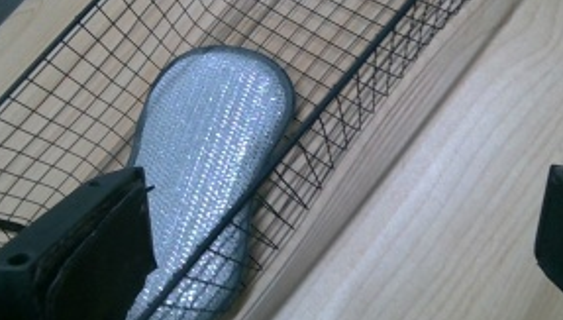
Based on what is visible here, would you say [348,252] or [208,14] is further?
[208,14]

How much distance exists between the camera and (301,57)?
27.1cm

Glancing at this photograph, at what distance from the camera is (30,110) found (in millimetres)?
326

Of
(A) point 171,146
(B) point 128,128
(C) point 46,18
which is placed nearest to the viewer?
(A) point 171,146

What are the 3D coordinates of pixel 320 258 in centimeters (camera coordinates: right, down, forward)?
(2.1, 5.2, 22.5)

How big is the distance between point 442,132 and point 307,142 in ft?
0.248

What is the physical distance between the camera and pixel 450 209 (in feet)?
0.701

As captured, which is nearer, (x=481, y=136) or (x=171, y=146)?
(x=481, y=136)

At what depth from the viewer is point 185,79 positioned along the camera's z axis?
10.34 inches

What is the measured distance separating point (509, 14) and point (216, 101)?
0.177 metres

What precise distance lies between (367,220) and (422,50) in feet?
0.350

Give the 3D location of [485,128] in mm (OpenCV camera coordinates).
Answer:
(109, -17, 222)

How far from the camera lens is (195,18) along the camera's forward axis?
1.009 feet

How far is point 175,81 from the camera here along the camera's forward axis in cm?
26.5

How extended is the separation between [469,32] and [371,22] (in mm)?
58

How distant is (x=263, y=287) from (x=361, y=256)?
0.181 ft

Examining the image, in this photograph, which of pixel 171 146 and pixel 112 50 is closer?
pixel 171 146

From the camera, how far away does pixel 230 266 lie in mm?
222

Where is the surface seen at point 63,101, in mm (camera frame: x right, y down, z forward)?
(-153, -41, 303)

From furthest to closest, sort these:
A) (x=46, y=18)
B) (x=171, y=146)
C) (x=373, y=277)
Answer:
1. (x=46, y=18)
2. (x=171, y=146)
3. (x=373, y=277)

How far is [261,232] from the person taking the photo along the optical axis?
0.239m

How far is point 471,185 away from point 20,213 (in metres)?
0.285

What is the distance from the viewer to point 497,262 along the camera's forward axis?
0.199 metres
